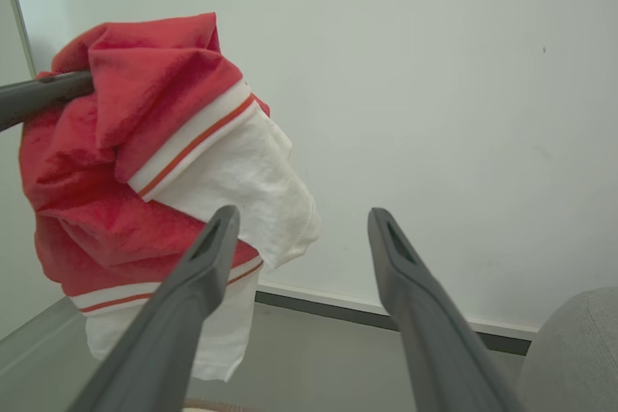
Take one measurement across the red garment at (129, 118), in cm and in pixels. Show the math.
True size: about 14.8 cm
Opposite edges: (121, 24), (145, 281)
Apparent size = sqrt((145 - 121)^2 + (281 - 24)^2) = 258 px
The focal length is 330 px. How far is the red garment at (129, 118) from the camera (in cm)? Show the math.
Depth = focal length * true size / apparent size = 330 * 14.8 / 258 = 18.9 cm
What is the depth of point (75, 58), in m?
0.179
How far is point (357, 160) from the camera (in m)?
0.656
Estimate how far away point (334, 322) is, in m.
0.823
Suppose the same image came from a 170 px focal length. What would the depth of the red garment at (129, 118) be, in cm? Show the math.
Depth = focal length * true size / apparent size = 170 * 14.8 / 258 = 9.8 cm
